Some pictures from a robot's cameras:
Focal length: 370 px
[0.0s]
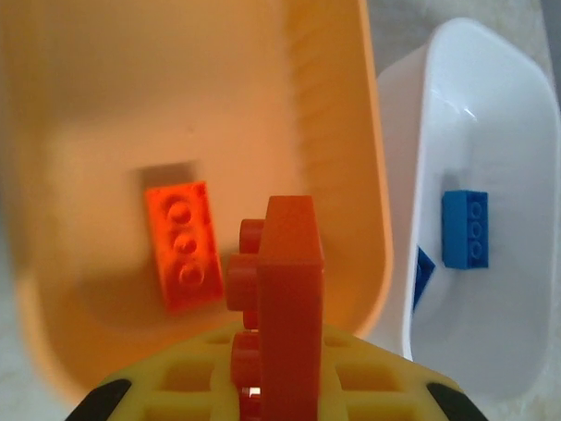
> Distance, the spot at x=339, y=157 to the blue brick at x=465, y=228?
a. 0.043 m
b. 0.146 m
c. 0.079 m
b
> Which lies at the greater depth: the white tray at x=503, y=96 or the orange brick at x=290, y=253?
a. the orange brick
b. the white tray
b
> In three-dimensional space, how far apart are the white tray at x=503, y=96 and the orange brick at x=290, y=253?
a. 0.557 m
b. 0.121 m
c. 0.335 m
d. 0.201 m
c
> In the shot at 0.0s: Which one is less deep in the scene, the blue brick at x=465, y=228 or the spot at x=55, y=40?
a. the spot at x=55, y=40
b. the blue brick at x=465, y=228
a
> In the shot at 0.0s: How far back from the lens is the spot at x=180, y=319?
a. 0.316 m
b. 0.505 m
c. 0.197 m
c
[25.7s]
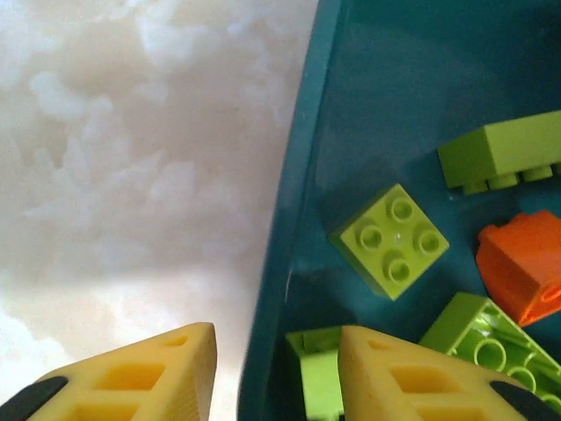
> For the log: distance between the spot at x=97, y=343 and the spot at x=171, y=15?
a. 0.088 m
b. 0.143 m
b
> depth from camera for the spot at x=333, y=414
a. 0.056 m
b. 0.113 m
b
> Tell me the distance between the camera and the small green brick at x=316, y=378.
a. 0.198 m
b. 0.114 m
b
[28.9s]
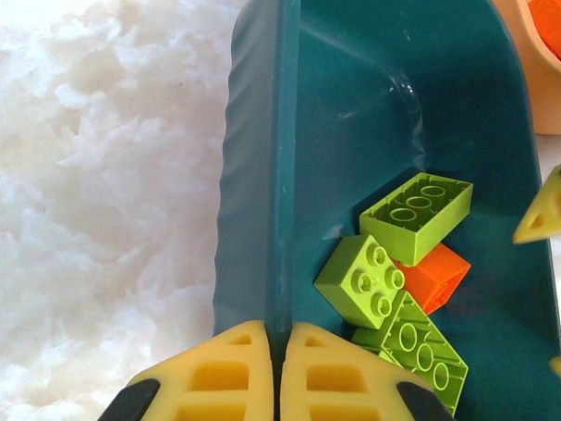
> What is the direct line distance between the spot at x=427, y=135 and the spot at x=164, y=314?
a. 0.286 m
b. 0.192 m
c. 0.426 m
b
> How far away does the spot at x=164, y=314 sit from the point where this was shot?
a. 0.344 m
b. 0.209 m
b
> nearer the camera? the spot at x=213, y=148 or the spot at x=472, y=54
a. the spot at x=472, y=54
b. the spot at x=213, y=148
a
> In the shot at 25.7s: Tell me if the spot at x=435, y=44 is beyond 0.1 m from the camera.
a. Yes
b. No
a
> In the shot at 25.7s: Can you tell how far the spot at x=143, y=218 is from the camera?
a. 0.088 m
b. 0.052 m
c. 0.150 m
c
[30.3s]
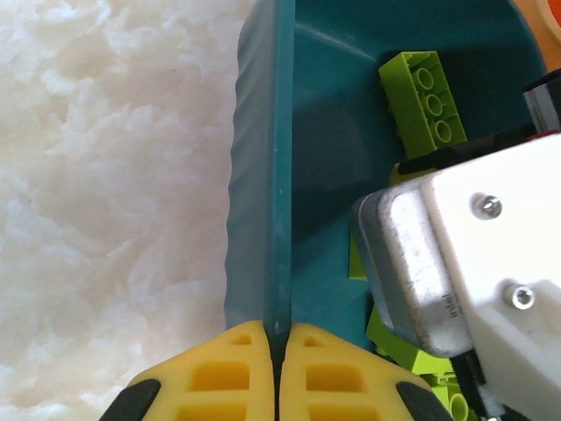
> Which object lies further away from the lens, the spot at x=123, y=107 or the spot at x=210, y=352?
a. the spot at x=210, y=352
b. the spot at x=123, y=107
b
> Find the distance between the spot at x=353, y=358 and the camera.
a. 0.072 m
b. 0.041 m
a
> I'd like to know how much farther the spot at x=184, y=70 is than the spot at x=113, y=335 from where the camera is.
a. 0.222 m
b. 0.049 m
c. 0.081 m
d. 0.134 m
b
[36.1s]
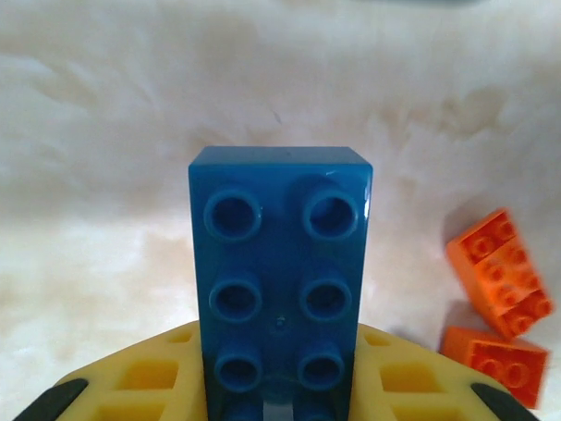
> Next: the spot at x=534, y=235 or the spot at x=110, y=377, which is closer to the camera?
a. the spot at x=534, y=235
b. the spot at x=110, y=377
b
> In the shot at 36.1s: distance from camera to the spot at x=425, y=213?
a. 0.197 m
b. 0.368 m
a
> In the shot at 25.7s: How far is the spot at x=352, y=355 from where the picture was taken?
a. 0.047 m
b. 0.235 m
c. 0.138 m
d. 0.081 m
d
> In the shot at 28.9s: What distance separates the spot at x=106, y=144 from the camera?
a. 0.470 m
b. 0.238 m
b
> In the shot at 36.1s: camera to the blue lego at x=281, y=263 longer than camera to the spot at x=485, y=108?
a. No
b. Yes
a
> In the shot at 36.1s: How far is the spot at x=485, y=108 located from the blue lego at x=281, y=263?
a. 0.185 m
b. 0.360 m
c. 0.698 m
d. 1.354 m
a
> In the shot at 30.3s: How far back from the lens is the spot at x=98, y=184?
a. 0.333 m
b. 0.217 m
b
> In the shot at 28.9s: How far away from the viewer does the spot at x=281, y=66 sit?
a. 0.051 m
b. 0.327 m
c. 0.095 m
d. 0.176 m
c
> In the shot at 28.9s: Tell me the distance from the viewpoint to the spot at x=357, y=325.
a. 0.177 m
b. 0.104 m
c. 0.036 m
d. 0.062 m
a
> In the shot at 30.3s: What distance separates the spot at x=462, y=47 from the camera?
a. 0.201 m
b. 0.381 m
a
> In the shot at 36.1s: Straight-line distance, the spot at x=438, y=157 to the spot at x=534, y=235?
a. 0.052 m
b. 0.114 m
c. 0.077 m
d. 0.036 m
c
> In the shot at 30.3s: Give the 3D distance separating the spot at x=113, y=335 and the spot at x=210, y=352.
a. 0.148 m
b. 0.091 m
a
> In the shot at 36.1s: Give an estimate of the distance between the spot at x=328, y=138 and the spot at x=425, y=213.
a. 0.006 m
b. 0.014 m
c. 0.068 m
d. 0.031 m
c
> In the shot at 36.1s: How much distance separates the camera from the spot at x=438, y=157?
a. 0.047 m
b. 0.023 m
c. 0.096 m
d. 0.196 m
d
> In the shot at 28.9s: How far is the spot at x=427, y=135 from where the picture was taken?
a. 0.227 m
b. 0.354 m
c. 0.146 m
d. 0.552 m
a
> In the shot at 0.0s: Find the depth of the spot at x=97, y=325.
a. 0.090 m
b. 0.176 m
b
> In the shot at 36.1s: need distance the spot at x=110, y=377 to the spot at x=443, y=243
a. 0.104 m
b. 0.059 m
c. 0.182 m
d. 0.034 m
c
